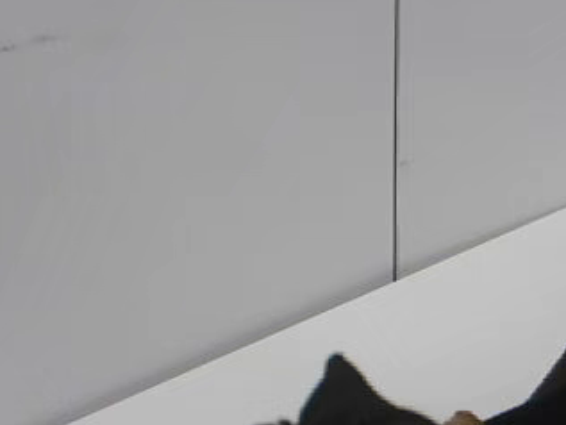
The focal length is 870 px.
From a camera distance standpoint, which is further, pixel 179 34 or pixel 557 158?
pixel 557 158

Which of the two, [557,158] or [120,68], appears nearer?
[120,68]

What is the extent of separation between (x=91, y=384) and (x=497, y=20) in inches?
15.92

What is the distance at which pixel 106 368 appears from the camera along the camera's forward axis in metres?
0.59

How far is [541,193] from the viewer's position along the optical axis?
2.576 feet

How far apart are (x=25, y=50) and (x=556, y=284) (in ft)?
1.40

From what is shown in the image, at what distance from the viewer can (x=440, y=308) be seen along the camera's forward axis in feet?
2.18

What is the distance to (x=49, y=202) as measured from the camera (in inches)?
20.81

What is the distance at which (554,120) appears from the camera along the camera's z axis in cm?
75.9

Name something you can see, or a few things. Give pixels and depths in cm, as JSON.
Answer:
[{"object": "grey panelled wall", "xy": [88, 122], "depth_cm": 52.5}]

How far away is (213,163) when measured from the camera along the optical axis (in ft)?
1.91

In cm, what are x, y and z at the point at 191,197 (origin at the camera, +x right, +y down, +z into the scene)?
(-6.0, -1.0, 58.2)

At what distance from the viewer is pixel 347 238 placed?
2.207 feet

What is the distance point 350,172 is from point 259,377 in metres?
0.17

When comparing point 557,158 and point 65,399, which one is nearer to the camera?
point 65,399

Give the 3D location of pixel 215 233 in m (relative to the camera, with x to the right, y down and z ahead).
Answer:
(-0.047, 0.014, 0.602)

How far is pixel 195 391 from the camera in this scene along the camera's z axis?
591 millimetres

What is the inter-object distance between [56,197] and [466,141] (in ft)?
1.12
